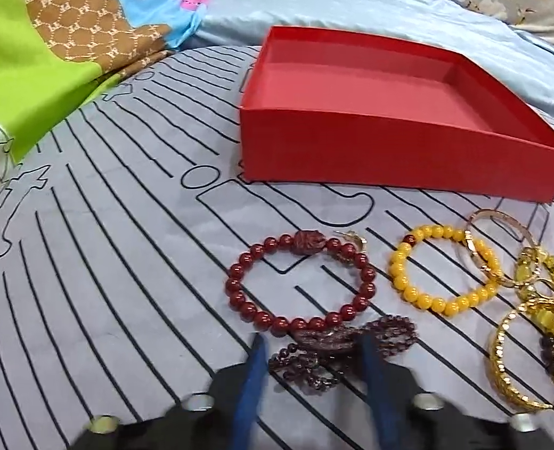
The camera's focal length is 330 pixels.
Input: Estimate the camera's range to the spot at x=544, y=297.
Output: 0.128 m or so.
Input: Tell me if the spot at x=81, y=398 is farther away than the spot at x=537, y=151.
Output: no
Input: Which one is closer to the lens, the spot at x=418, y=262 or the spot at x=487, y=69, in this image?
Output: The spot at x=418, y=262 sits closer.
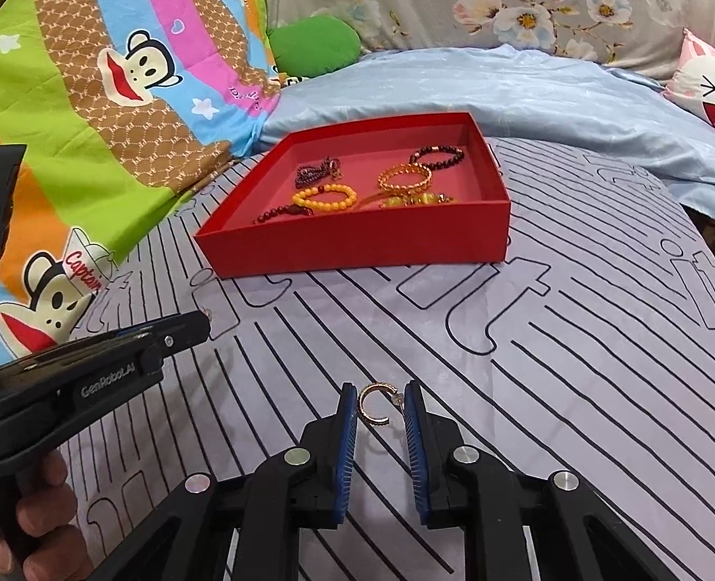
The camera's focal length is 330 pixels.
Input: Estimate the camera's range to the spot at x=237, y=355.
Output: 0.215 m or so.
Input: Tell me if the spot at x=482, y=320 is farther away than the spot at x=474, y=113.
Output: no
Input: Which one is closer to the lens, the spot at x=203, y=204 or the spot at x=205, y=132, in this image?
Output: The spot at x=203, y=204 sits closer.
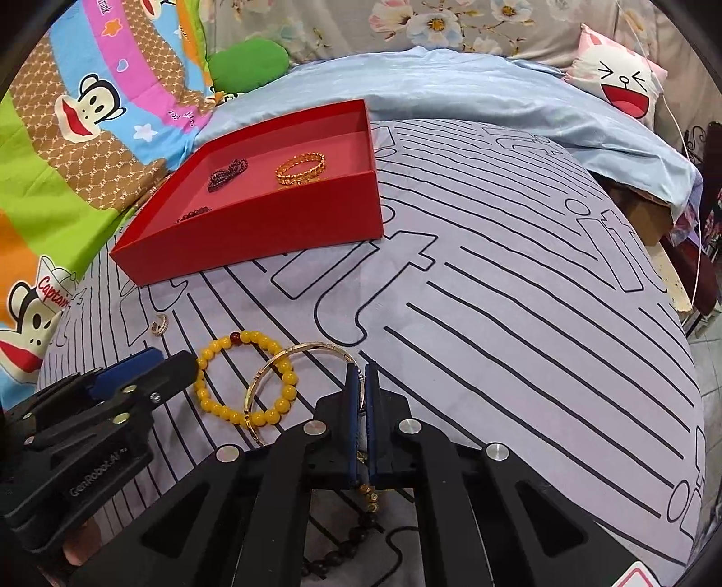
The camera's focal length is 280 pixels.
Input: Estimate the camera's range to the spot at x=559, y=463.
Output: 0.086 m or so.
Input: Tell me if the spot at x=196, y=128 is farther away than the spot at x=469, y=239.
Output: yes
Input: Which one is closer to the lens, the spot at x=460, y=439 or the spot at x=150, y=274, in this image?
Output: The spot at x=460, y=439 sits closer.
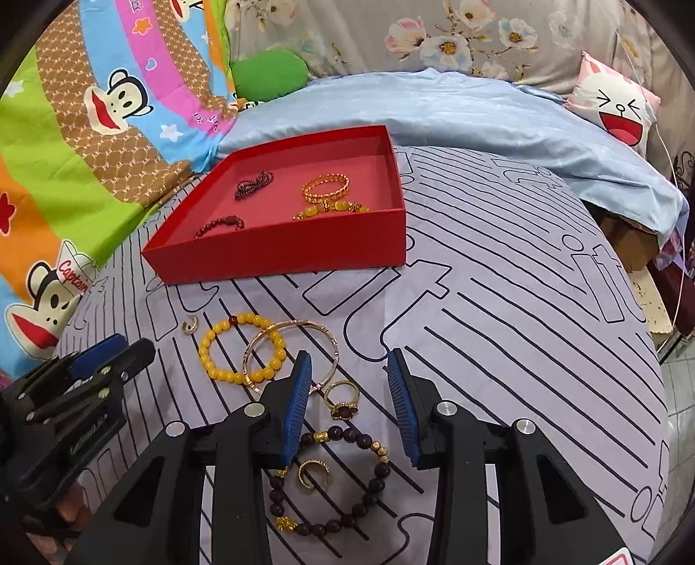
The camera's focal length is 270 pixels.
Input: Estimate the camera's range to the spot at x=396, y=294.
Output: 0.187 m or so.
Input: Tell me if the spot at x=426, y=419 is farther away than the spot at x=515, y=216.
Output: no
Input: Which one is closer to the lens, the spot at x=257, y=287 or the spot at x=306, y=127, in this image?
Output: The spot at x=257, y=287 sits closer.
